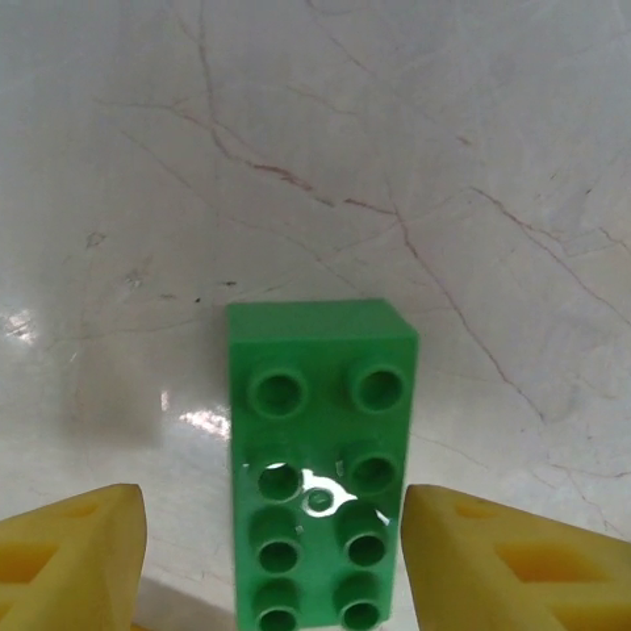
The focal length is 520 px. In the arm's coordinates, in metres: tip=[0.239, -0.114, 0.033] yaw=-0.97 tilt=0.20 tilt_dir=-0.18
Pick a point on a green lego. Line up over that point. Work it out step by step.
Green lego: at (317, 460)
Spot straight below the gripper: (274, 512)
Gap right in the image ≈ 0.007 m
Gap up in the image ≈ 0.012 m
Image right, in the arm's axes = (cos(yaw), sin(yaw)) = (cos(-0.97), sin(-0.97)) = (0.565, -0.825)
Image up, in the arm's axes = (-sin(yaw), cos(yaw)) = (0.825, 0.565)
Move = gap right · image right + gap up · image up = 0.007 · (0.565, -0.825) + 0.012 · (0.825, 0.565) = (0.014, 0.001) m
Goal = tip + move = (0.239, -0.114) + (0.014, 0.001) = (0.253, -0.113) m
Length of the move = √(0.014² + 0.001²) = 0.014 m
Lined up to begin with (within 0.02 m)? 0.014 < 0.02, so yes
